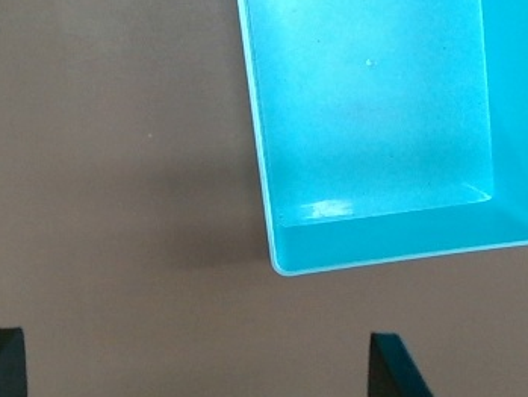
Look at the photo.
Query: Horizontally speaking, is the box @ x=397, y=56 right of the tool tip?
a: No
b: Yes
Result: b
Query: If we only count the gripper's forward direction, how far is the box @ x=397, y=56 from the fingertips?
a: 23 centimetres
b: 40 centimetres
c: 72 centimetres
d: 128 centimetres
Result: b
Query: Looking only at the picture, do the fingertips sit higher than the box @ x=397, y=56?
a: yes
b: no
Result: b
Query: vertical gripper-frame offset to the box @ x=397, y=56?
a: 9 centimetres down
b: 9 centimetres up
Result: b
